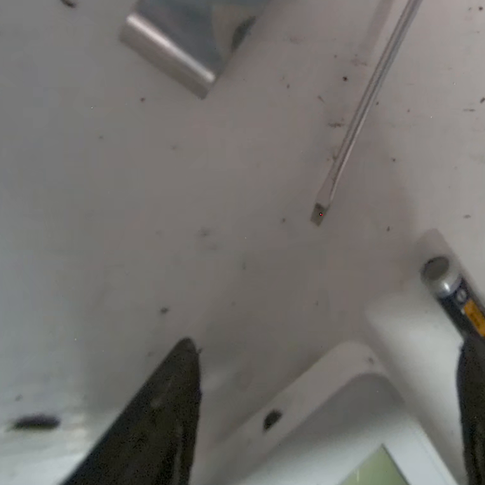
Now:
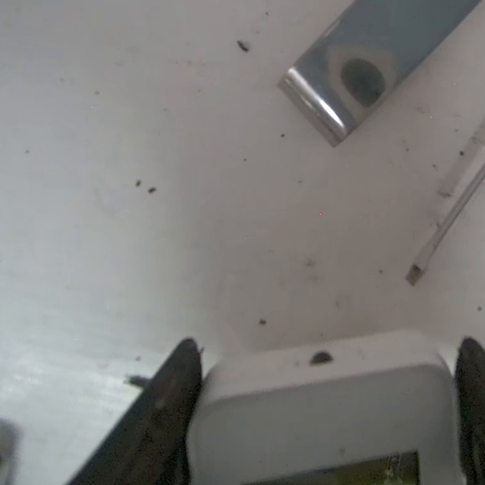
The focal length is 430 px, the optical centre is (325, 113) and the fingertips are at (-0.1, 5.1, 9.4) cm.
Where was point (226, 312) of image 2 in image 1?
[117, 311]
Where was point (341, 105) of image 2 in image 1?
[202, 52]
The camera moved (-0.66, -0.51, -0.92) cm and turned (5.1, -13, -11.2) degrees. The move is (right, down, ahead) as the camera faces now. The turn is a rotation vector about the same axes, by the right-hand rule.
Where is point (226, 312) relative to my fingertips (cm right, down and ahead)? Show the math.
In image 1: (117, 311)
Lens distortion: small
Corrected for the turn = (117, 311) rotated by (-5.1, 13, 11.2) degrees = (186, 306)
Parallax in x = 186 - 226 = -40 px
Pixels from centre = 186 - 325 = -139 px
Depth = (focal length * move right - pixels from centre * move ahead) / parallax = (430 * (-0.66) - (-139) * (-0.92)) / (-40) = (-283.8 - 127.88) / (-40) = -411.68 / (-40) = 10.3 cm
Right of the camera: about -2.4 cm
Down from the camera: about 4.5 cm
From the fingertips = (right, down, depth) - fingertips = (-2.4, 4.5, 10.3) - (-0.1, 5.1, 9.4) = (-2.3, -0.6, 0.9) cm
Would the fingertips close on that exact spot? maybe
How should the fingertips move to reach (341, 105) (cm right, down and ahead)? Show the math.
In image 1: (202, 52)
Lens distortion: small
Corrected for the turn = (202, 52) rotated by (-5.1, 13, 11.2) degrees = (313, 80)
Parallax in x = 313 - 341 = -28 px
Pixels from centre = 313 - 325 = -12 px
Depth = (focal length * move right - pixels from centre * move ahead) / parallax = (430 * (-0.66) - (-12) * (-0.92)) / (-28) = (-283.8 - 11.04) / (-28) = -294.84 / (-28) = 10.5 cm
Right of the camera = (x - centre x) * depth / focal length = (341 - 325) * 10.5 / 430 = 0.4 cm
Down from the camera = (y - centre y) * depth / focal length = (105 - 113) * 10.5 / 430 = -0.2 cm
From the fingertips = (right, down, depth) - fingertips = (0.4, -0.2, 10.5) - (-0.1, 5.1, 9.4) = (0.5, -5.3, 1.1) cm
Would the fingertips close on that exact spot? no
